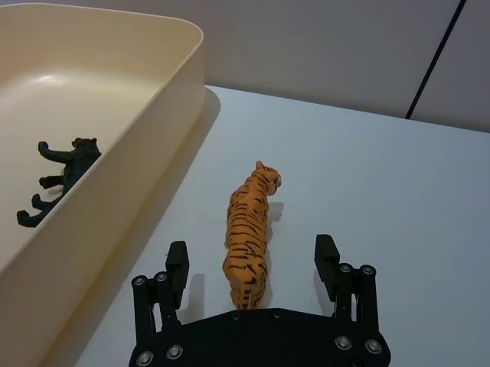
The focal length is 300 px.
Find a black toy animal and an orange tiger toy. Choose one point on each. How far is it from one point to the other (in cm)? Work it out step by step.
Black toy animal: at (79, 160), depth ≈ 23.4 cm
Orange tiger toy: at (243, 265), depth ≈ 15.5 cm
Offset in the image plane ≈ 14.2 cm
Depth offset = 23.4 − 15.5 = 7.9 cm
Straight-line distance = √(offset in the image plane² + depth offset²) = √(14.2² + 7.9²) = 16.2 cm
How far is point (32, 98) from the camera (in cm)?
33.7
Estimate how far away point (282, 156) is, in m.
0.282
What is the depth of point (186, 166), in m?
0.270
